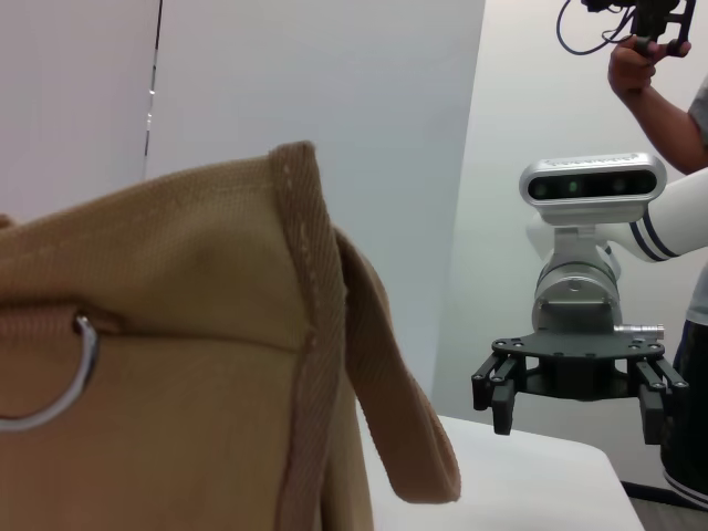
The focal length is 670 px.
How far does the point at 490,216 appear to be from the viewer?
93.36 inches

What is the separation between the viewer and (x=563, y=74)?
233.7 cm

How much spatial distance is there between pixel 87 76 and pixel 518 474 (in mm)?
631

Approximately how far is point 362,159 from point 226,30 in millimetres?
237

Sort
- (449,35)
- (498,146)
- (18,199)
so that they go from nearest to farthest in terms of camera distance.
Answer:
(18,199), (449,35), (498,146)

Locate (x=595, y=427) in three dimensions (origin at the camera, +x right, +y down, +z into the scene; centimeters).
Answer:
(83.0, 53.2, 226.8)

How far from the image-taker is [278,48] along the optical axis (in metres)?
0.856

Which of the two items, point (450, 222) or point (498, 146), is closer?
point (450, 222)

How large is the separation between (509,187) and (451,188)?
1.577m

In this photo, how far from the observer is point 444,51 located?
0.841 m

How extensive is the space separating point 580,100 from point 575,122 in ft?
0.252

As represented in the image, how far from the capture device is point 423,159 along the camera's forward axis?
855 millimetres

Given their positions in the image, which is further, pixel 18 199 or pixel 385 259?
pixel 385 259

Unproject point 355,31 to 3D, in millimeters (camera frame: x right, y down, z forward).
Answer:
(11, -297, 847)

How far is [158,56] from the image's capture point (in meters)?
0.861

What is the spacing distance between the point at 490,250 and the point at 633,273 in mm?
463

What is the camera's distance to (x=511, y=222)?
236.2 cm

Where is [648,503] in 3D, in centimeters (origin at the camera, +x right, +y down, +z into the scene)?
(97.8, 76.5, 220.6)

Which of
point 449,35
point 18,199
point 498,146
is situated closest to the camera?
point 18,199

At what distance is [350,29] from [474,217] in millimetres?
1600

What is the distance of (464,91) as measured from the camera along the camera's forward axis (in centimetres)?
84.4

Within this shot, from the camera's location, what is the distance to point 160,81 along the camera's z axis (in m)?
0.861

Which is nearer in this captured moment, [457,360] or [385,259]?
[385,259]
